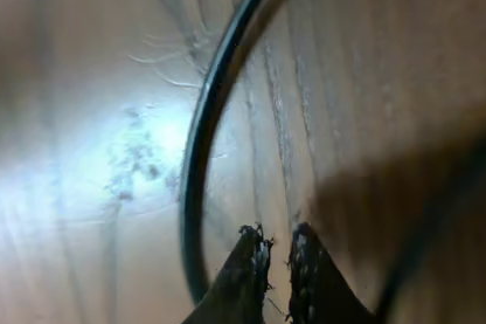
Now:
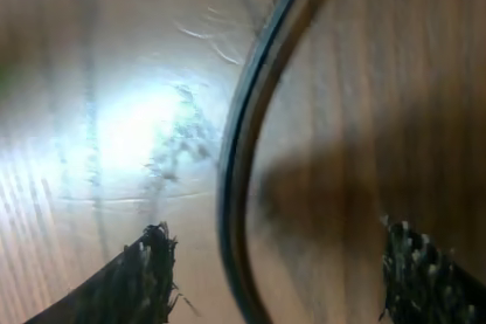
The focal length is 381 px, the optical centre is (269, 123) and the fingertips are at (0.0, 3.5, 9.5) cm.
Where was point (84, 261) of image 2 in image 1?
[51, 282]
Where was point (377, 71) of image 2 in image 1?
[306, 86]
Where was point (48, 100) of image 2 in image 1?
[11, 130]
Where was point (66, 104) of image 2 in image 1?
[27, 134]
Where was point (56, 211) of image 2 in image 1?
[24, 234]
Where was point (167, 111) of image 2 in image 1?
[118, 134]
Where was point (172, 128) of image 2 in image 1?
[124, 149]
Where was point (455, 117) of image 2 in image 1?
[380, 125]
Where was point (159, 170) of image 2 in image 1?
[115, 190]
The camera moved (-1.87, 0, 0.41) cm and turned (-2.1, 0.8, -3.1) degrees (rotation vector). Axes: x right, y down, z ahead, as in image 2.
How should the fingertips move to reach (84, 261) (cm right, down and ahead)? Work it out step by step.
In image 1: (51, 282)
Lens distortion: small
With the camera's turn undone = (51, 282) rotated by (2.1, -0.8, 3.1) degrees = (39, 255)
Shift in x = 39 - 84 = -45 px
Pixels from centre = 39 - 269 = -230 px
Depth = (focal length * move right - pixels from centre * move ahead) / shift = (381 * (-1.87) - (-230) * 0.41) / (-45) = (-712.47 - (-94.3)) / (-45) = -618.17 / (-45) = 13.7 cm
Right of the camera = (x - centre x) * depth / focal length = (84 - 269) * 13.7 / 381 = -6.7 cm
Down from the camera = (y - centre y) * depth / focal length = (261 - 123) * 13.7 / 381 = 5.0 cm
Offset = (right, down, depth) - fingertips = (-6.7, 5.0, 13.7) - (0.0, 3.5, 9.5) = (-6.7, 1.5, 4.2) cm
Between the fingers? no
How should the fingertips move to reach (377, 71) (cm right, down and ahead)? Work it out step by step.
In image 1: (306, 86)
Lens distortion: small
With the camera's turn undone = (306, 86) rotated by (2.1, -0.8, 3.1) degrees = (303, 74)
Shift in x = 303 - 377 = -74 px
Pixels from centre = 303 - 269 = 34 px
Depth = (focal length * move right - pixels from centre * move ahead) / shift = (381 * (-1.87) - 34 * 0.41) / (-74) = (-712.47 - 13.94) / (-74) = -726.41 / (-74) = 9.8 cm
Right of the camera = (x - centre x) * depth / focal length = (377 - 269) * 9.8 / 381 = 2.8 cm
Down from the camera = (y - centre y) * depth / focal length = (71 - 123) * 9.8 / 381 = -1.3 cm
Offset = (right, down, depth) - fingertips = (2.8, -1.3, 9.8) - (0.0, 3.5, 9.5) = (2.8, -4.8, 0.3) cm
Between the fingers? no
